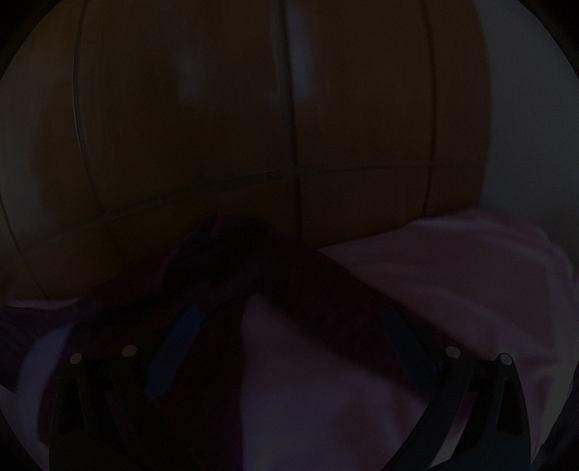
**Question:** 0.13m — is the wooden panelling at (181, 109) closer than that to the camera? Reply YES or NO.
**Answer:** NO

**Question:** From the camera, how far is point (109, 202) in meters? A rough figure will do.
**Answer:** I'd estimate 0.32m.

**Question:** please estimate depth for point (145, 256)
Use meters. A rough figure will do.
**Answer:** The depth is 0.41m.

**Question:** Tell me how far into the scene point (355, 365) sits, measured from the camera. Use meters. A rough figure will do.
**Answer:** The depth is 0.21m.

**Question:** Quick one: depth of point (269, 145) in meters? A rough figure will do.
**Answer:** Estimated at 0.36m.

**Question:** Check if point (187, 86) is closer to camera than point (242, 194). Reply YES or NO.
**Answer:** YES

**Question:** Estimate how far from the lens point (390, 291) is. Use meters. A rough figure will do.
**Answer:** I'd say 0.31m.

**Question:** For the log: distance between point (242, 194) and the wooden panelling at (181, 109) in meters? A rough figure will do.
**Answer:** That's roughly 0.20m.

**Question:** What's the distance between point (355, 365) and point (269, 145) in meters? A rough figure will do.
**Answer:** Close to 0.36m.

